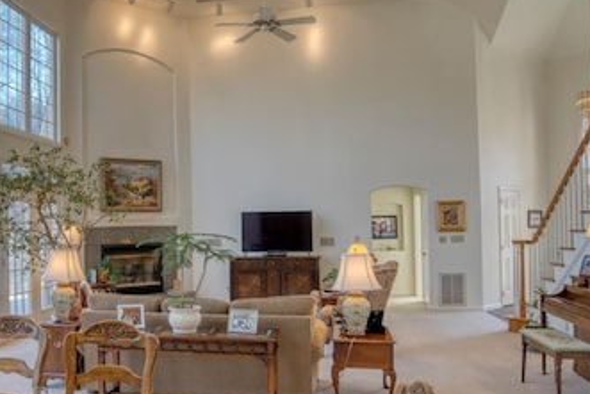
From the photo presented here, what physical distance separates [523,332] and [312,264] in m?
4.39

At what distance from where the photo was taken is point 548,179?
11.2 metres

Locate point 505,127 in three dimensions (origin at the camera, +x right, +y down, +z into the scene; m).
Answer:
(3.60, -1.22, 10.40)

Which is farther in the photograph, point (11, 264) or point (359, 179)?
point (359, 179)

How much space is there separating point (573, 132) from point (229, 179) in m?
6.35

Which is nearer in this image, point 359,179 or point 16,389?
point 16,389

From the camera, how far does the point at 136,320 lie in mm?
3999

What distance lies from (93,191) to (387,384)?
5.22 m

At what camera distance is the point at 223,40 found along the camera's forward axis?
32.7 ft

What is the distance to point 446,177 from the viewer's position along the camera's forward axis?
31.6 feet

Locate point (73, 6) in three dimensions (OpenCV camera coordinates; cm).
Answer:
(-367, -317, 845)

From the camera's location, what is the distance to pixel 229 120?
987 cm

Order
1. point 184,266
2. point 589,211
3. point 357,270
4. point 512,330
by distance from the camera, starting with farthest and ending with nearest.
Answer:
point 184,266
point 512,330
point 589,211
point 357,270

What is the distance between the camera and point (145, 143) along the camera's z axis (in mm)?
9213

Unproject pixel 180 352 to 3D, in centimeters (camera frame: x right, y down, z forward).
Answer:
(-86, 116, 387)

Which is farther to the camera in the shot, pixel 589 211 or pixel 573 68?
pixel 573 68

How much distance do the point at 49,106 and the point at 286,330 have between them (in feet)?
19.6

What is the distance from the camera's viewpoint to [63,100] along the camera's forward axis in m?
8.21

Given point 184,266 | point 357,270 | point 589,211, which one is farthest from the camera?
point 184,266

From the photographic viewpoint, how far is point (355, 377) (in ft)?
16.9

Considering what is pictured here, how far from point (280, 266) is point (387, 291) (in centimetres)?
288

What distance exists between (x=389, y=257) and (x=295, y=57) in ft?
13.6

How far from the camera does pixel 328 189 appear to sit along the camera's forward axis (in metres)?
9.70
